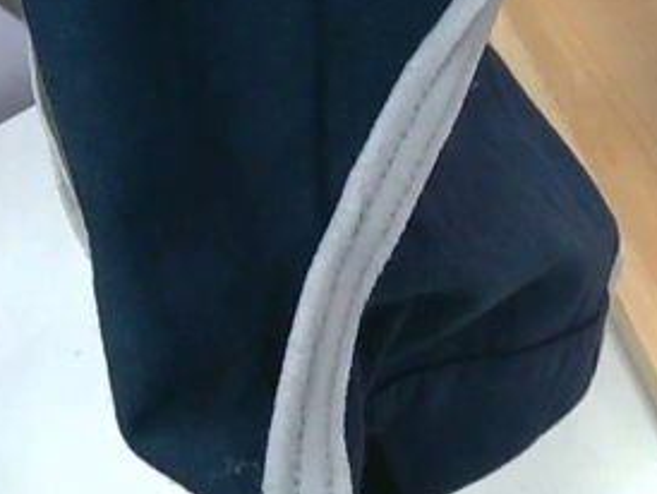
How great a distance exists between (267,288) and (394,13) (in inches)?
1.46

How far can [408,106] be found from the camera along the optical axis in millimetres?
107

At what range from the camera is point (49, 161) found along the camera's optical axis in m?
0.650

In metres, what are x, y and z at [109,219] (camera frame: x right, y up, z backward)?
(-0.026, 0.003, -0.116)

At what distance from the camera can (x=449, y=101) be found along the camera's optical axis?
109 millimetres

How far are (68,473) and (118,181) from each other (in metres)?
0.393

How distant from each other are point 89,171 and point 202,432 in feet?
0.112

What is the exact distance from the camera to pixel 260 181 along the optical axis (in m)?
0.120

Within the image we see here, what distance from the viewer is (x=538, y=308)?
0.154 metres

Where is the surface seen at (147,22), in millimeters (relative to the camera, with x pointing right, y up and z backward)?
(-22, 27, -117)

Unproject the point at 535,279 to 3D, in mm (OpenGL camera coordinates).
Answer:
(33, -5, -150)

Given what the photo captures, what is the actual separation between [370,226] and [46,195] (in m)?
0.554

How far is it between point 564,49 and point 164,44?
1.364ft

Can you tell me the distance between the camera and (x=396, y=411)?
140 mm

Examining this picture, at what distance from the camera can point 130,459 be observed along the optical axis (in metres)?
0.461

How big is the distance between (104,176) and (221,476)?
0.125 feet

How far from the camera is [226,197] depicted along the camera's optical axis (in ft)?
0.390

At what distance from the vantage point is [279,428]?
0.329 feet
